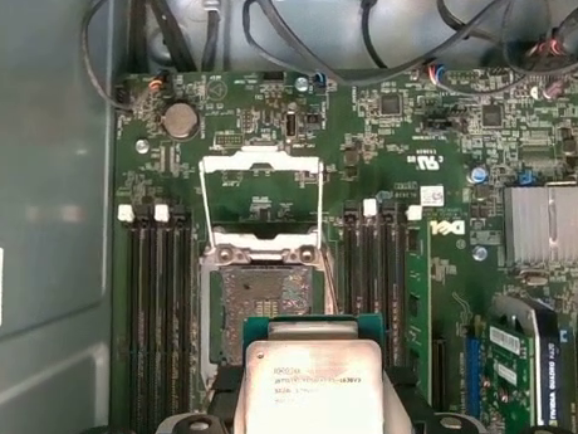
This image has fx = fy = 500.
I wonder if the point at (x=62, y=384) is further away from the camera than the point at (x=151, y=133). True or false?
false
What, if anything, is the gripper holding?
It is holding a computer processor with a metal top and a green edge.
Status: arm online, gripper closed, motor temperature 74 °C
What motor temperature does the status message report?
74 °C
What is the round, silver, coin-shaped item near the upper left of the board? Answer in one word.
Battery
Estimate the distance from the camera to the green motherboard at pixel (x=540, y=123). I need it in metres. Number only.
0.284
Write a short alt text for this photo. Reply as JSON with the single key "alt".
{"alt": "A gripper holds a processor in front of an open socket on a green Dell circuit board inside a computer case."}
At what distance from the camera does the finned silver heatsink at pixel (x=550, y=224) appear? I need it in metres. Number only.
0.274
